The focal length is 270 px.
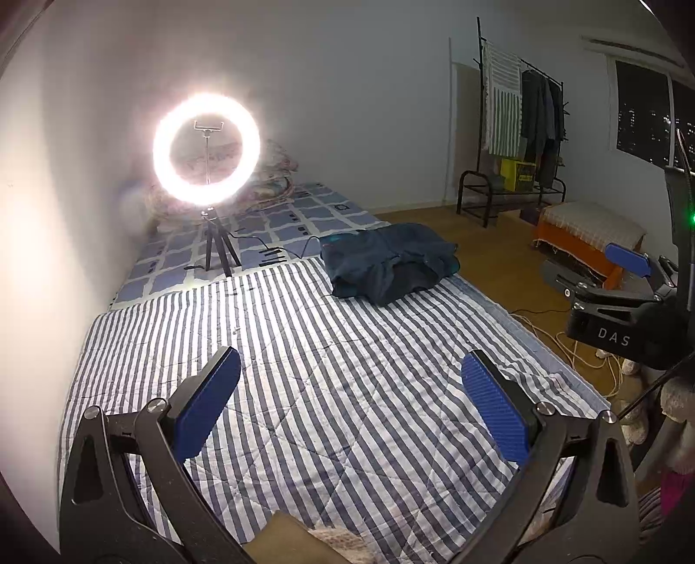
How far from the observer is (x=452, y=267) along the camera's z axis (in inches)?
24.79

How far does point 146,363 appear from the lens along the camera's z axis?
41.1 cm

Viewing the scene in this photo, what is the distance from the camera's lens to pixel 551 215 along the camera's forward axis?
1407 millimetres

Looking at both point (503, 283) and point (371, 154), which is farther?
point (371, 154)

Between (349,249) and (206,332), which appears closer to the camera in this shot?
(206,332)

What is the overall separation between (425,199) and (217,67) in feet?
6.68

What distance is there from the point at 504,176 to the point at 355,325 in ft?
7.80

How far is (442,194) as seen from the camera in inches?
93.91

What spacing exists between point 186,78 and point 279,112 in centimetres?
68.7

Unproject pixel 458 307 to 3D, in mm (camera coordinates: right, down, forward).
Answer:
(257, 73, 575)

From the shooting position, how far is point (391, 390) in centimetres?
39.6

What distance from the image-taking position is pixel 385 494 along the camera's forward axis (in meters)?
0.25

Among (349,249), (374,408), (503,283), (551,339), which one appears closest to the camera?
(374,408)

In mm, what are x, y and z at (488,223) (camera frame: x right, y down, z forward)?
(1277, -472, 2148)

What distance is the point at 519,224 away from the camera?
188.5 centimetres

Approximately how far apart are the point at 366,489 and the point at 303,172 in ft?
5.94

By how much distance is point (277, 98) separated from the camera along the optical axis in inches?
55.35
